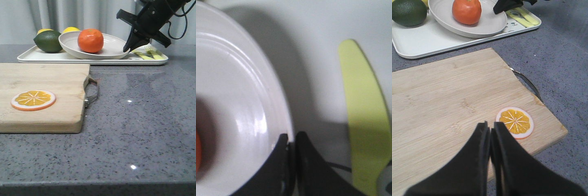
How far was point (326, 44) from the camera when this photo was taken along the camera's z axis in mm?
133

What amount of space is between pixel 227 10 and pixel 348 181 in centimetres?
16.9

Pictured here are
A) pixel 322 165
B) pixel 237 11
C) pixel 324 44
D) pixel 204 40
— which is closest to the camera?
pixel 322 165

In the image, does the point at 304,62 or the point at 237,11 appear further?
the point at 237,11

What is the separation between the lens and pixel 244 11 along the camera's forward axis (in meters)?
0.171

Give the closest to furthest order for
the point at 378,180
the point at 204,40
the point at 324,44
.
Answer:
1. the point at 378,180
2. the point at 324,44
3. the point at 204,40

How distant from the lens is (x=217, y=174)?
15.9 centimetres

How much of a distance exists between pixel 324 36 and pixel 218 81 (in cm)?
8.6

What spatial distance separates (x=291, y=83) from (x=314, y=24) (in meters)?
0.044

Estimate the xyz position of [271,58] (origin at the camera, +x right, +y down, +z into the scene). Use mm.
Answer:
(-17, -30, 153)

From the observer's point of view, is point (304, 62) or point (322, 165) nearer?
point (322, 165)

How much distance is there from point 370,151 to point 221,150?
0.357ft

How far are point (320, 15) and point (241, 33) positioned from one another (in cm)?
5.5

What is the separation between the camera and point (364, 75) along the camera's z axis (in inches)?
4.60

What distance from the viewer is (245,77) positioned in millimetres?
143

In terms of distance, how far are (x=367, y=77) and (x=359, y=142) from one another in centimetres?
3.7

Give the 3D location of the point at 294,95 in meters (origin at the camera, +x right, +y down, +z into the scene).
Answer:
(0.001, -0.002, 0.140)

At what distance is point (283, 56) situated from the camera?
14.8 cm

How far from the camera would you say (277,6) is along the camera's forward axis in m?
0.156

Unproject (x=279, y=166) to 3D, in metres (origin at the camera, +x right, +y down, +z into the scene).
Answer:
(-0.006, 0.027, 0.079)

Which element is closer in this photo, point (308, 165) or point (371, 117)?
point (308, 165)

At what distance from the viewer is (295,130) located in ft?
0.447

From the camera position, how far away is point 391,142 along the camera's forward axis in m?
0.107
